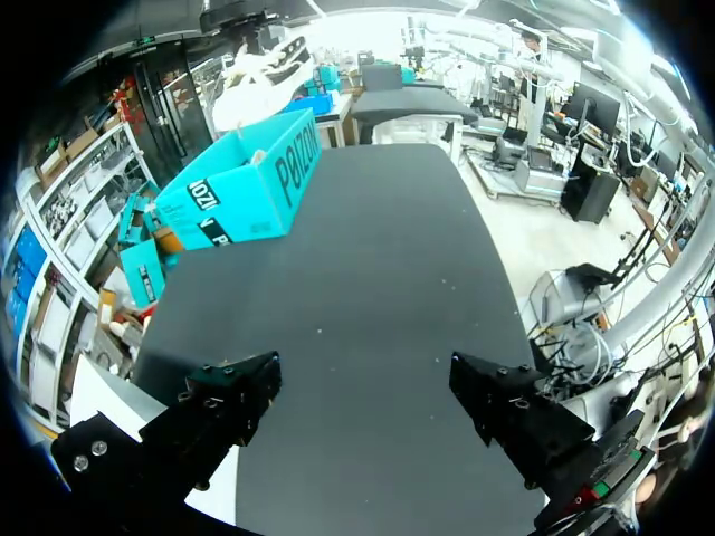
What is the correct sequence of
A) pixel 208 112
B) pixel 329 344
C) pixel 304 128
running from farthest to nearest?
1. pixel 208 112
2. pixel 304 128
3. pixel 329 344

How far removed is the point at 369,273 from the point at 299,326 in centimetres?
12.8

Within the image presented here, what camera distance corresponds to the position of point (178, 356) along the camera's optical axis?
0.929ft

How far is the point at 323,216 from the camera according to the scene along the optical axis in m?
0.450

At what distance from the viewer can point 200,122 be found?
229.2 centimetres

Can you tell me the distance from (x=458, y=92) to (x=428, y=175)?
4760 millimetres

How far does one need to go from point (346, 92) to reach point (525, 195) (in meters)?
1.815

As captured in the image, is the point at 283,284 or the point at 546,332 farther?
the point at 546,332

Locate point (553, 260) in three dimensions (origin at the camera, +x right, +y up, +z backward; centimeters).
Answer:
(125.4, 10.9, -123.3)

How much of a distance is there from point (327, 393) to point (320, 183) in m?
0.466

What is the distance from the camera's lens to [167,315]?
336 mm

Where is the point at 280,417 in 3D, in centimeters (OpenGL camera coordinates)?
(-10.5, -16.9, -23.3)

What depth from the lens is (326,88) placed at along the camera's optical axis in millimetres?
1385

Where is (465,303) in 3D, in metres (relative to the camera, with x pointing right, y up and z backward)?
(0.135, -0.036, -0.307)

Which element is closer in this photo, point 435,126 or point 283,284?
point 283,284

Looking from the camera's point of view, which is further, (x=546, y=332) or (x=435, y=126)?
(x=435, y=126)

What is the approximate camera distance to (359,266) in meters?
0.363

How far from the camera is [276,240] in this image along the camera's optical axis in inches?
16.58

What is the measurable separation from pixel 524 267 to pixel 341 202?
126.8 cm

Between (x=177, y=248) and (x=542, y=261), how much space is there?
250.6cm

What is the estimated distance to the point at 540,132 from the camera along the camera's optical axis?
1369 mm

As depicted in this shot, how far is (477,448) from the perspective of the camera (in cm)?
19.0

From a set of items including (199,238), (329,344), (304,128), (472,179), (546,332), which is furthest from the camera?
(472,179)
